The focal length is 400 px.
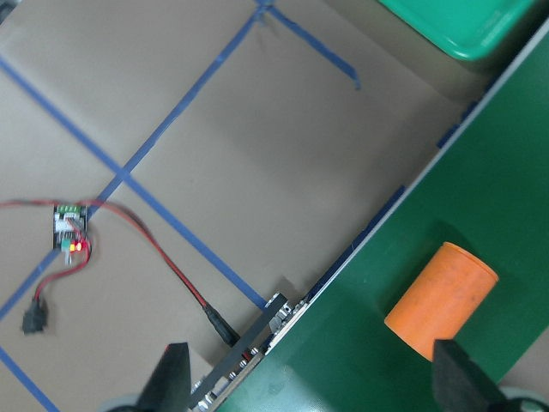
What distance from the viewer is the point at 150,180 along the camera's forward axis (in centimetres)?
43.3

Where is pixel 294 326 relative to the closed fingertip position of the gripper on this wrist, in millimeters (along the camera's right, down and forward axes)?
(2, 42, 173)

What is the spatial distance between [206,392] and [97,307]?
0.547ft

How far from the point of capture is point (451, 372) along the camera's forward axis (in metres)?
0.128

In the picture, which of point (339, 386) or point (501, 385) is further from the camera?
point (501, 385)

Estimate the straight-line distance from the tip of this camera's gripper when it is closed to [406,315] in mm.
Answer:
176

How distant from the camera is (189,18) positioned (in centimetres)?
44.2

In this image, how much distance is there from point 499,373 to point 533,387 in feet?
0.331

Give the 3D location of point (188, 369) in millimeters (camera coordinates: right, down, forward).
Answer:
(-32, 59, 145)

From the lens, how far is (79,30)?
456 mm

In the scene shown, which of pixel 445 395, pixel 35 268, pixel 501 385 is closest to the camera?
pixel 445 395

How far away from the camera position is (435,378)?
0.142 meters

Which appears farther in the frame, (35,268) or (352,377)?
(35,268)

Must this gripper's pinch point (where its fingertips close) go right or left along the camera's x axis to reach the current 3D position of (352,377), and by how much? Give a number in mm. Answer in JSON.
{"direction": "right", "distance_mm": 49}

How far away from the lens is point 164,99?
43.8 centimetres

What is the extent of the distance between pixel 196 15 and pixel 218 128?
0.130 m

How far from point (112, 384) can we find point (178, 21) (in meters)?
0.400

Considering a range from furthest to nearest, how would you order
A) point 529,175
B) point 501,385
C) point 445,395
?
point 501,385 → point 529,175 → point 445,395

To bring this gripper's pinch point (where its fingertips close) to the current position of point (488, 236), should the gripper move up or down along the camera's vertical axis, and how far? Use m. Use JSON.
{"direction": "up", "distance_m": 0.034}

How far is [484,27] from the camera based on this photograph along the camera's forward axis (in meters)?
0.400

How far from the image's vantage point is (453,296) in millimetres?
299

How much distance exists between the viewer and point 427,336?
30.0 cm

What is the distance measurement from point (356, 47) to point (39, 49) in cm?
36.1

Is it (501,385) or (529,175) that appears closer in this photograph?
(529,175)

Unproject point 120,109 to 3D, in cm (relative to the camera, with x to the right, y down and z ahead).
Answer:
(-17.4, -10.9, 44.3)

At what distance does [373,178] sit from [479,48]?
158mm

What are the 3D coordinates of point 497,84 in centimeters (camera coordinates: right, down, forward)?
(18.4, -10.3, 33.1)
